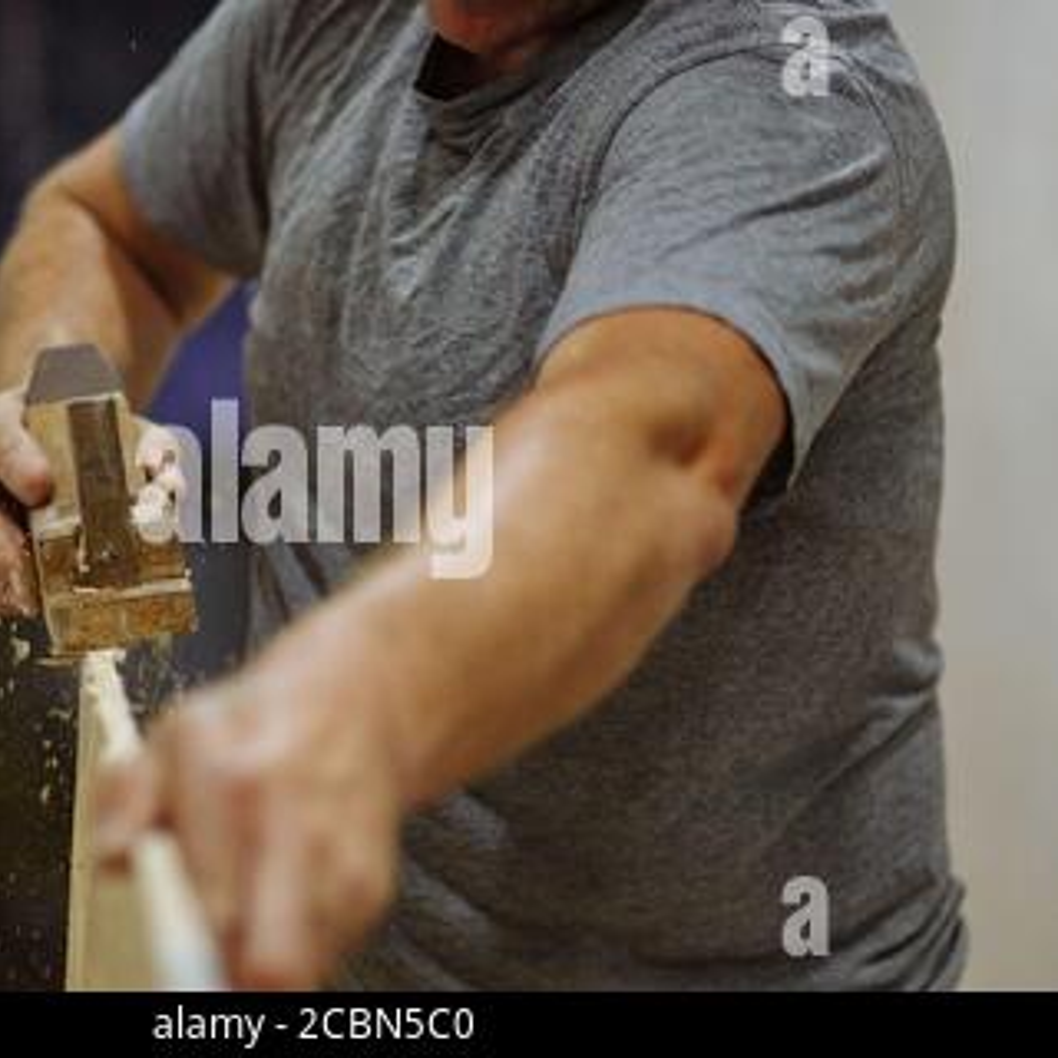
Hey, which is nearer the camera, the wooden board or the hand plane?
The wooden board is nearer.
What's the grasp width for the hand plane?
Around 0.07 m across.
Taking depth into account, what's the distance between the wooden board at pixel (147, 894) and the hand plane at pixel (100, 517)?
Around 0.40 m.
